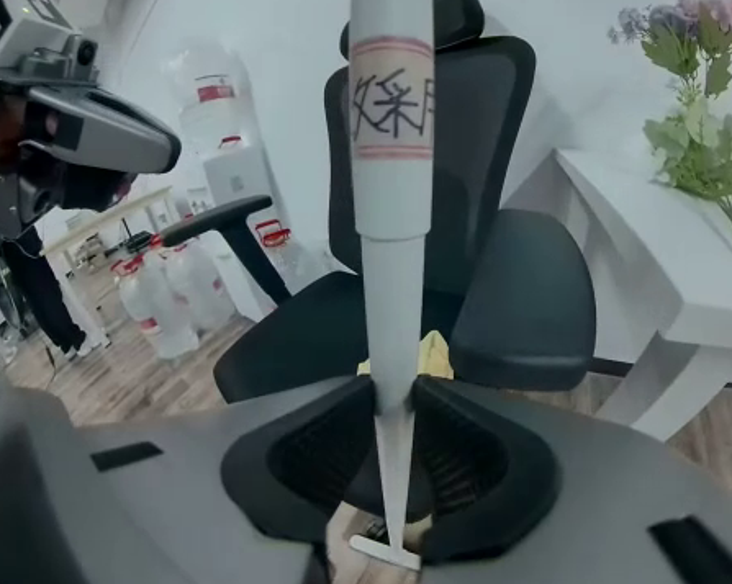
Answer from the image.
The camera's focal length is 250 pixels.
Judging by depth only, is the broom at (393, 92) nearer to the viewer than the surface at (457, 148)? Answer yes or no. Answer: yes
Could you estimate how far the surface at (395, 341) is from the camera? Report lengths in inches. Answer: Roughly 3.7 inches.
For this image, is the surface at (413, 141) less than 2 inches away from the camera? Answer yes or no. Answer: no
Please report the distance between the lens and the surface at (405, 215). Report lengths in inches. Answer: Around 3.0 inches.
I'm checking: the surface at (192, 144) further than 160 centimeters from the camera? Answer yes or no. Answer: no
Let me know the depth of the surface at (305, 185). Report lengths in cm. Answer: Around 93.4 centimeters.
